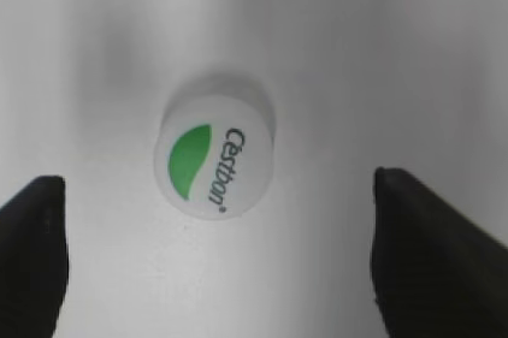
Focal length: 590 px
Q: gripper aperture needed for the cap? (Unit: centimetres)
A: 3.0
Q: How far off is the cap from whoever took this picture? (Unit: centimetres)
A: 14.9
